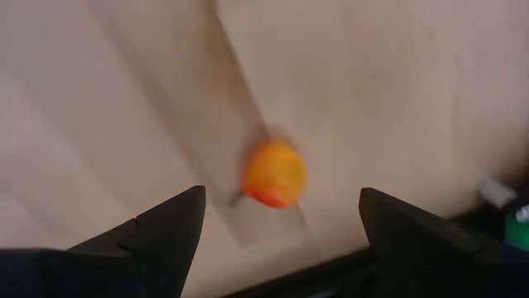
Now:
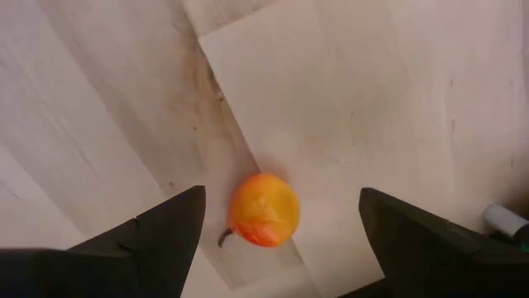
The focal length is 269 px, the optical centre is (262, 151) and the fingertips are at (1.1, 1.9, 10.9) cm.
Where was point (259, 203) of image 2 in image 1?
[270, 171]
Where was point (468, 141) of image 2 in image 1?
[469, 118]
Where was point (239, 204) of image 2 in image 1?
[250, 171]
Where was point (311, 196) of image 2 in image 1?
[317, 163]
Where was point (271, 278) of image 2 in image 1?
[277, 238]
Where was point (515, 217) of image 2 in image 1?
[507, 190]
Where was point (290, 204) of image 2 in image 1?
[298, 169]
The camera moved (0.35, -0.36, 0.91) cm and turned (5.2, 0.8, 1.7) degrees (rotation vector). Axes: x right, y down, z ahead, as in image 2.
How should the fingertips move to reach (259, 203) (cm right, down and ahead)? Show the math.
In image 1: (270, 171)
Lens distortion: small
With the camera's turn undone = (270, 171) rotated by (-5.2, -0.8, -1.7) degrees = (267, 196)
Disparity in x = 267 - 259 = 8 px, too small to triangulate
Estimated depth ~ 11.5 cm
Right of the camera = (x - centre x) * depth / focal length = (259 - 262) * 11.5 / 269 = -0.1 cm
Down from the camera = (y - centre y) * depth / focal length = (203 - 151) * 11.5 / 269 = 2.2 cm
From the fingertips = (right, down, depth) - fingertips = (-0.1, 2.2, 11.5) - (1.1, 1.9, 10.9) = (-1.2, 0.3, 0.6) cm
Between the fingers? yes
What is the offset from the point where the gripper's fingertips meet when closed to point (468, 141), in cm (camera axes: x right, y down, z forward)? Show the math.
In image 1: (469, 118)
Lens distortion: small
With the camera's turn undone = (469, 118) rotated by (-5.2, -0.8, -1.7) degrees = (461, 137)
Disparity in x = 461 - 468 = -7 px, too small to triangulate
Estimated depth ~ 13.4 cm
Right of the camera = (x - centre x) * depth / focal length = (468 - 262) * 13.4 / 269 = 10.3 cm
Down from the camera = (y - centre y) * depth / focal length = (141 - 151) * 13.4 / 269 = -0.5 cm
From the fingertips = (right, down, depth) - fingertips = (10.3, -0.5, 13.4) - (1.1, 1.9, 10.9) = (9.2, -2.4, 2.5) cm
Between the fingers? no
